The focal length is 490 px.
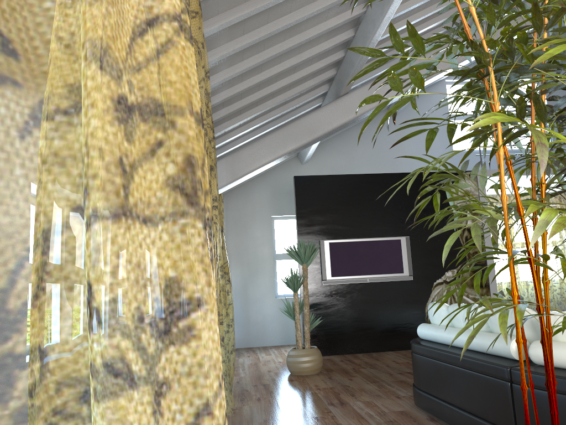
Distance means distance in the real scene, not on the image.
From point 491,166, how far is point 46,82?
7770 millimetres

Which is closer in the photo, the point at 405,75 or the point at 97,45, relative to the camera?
the point at 405,75

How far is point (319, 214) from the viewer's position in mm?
7203

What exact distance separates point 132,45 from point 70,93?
7.50 ft

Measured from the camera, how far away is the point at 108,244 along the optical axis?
496 inches

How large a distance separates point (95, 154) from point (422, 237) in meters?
7.88

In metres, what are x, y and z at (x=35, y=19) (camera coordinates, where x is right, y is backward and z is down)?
(-3.12, -6.18, -2.44)

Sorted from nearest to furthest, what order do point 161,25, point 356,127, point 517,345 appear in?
1. point 517,345
2. point 356,127
3. point 161,25

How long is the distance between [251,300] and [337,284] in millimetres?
2062

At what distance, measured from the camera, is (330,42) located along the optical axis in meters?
4.72

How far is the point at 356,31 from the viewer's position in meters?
4.76

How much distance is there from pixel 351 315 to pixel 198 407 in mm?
6904

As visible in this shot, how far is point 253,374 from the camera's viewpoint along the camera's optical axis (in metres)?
5.73

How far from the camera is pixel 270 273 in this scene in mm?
8664

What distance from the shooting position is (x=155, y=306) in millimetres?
11875

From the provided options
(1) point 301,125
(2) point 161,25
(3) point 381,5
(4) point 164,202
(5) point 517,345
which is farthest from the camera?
(4) point 164,202

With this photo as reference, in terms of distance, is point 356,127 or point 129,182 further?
point 129,182

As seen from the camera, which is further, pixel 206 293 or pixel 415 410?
pixel 206 293

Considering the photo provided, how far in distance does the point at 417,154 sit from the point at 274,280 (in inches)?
141

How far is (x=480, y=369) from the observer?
283 cm

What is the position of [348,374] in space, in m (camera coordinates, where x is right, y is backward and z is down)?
(0.72, -5.36, 1.78)

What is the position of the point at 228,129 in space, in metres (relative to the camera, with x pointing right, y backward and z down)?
(-0.64, -5.66, -0.95)

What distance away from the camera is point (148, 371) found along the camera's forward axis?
11.2 m
